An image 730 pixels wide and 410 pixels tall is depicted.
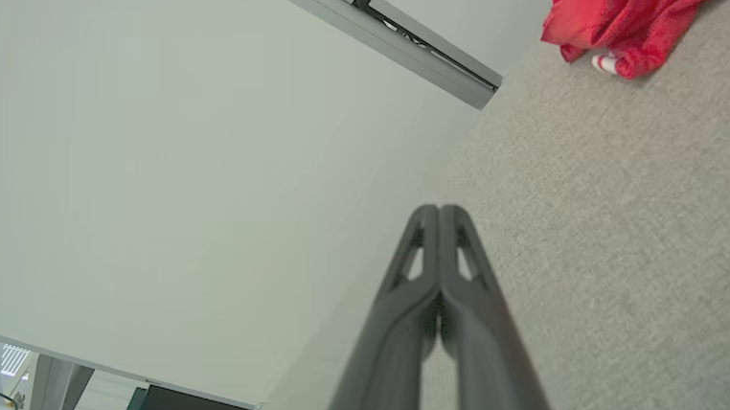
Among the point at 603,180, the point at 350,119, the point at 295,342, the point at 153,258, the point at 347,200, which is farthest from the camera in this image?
the point at 295,342

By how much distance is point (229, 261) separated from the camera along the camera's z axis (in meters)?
0.94

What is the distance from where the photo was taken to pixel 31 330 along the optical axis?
1.10m

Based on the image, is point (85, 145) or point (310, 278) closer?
point (85, 145)

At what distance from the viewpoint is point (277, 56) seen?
0.68 meters

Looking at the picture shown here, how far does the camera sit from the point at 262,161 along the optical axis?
794 millimetres

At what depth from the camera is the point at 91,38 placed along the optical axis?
69.2 cm

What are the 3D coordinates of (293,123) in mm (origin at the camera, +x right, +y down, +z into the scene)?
(-107, -128, 747)

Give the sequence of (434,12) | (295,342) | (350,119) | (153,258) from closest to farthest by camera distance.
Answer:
1. (434,12)
2. (350,119)
3. (153,258)
4. (295,342)

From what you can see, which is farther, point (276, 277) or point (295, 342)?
point (295, 342)

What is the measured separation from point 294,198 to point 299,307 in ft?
0.94

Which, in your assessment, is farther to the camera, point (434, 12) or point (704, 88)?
point (434, 12)

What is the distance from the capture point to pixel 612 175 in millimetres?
204

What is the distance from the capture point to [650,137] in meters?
0.19

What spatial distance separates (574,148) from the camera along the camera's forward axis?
0.24 meters

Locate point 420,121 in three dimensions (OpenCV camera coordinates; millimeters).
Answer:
(86, -133, 727)

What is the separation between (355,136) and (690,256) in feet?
2.05

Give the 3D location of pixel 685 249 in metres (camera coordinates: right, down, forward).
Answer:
(0.117, 0.017, 0.156)

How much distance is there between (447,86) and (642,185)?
534mm

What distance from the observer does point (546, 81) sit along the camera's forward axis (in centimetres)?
30.7

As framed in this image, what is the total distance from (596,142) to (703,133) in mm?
60

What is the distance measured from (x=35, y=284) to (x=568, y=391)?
1.10m

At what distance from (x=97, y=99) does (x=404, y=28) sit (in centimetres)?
46.2
